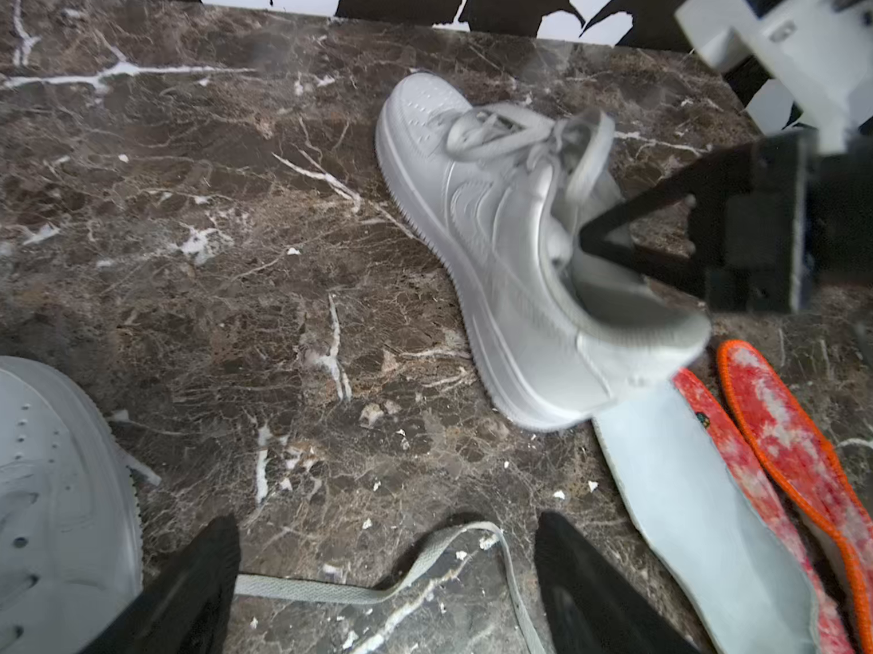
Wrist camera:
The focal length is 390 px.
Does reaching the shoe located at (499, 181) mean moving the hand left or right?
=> Right, as far as I can tell.
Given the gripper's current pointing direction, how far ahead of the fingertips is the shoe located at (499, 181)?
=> I'd say 17.2 cm.
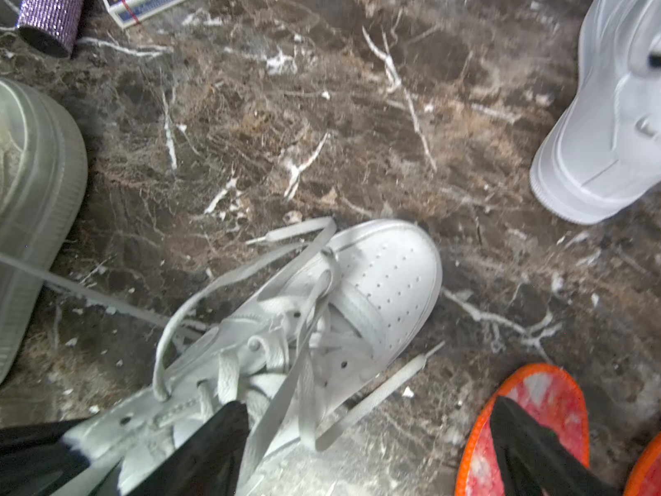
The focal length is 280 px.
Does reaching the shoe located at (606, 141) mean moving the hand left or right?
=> Right, as far as I can tell.
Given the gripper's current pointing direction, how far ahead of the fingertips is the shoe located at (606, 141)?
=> I'd say 12.0 cm.
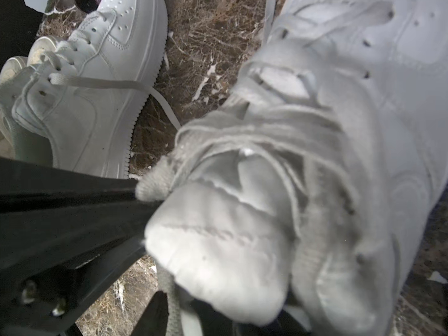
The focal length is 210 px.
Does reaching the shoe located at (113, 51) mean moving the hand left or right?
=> Left, as far as I can tell.
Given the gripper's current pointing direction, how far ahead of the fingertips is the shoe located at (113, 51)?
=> I'd say 16.7 cm.
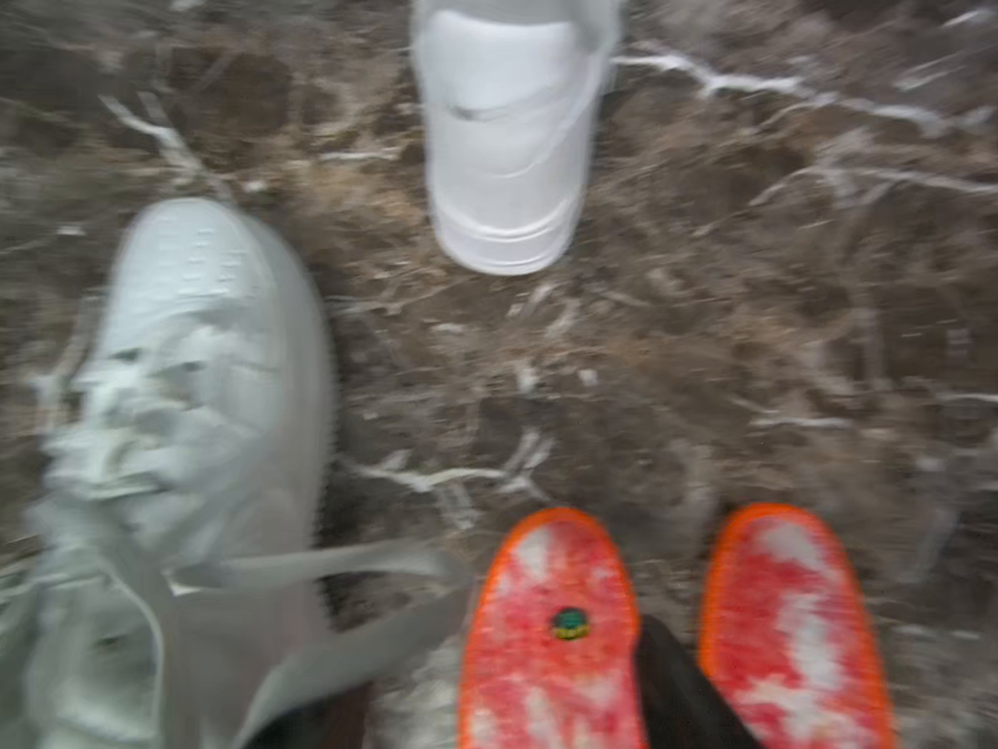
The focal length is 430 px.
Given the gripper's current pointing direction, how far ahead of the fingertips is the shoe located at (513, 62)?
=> I'd say 9.1 cm.
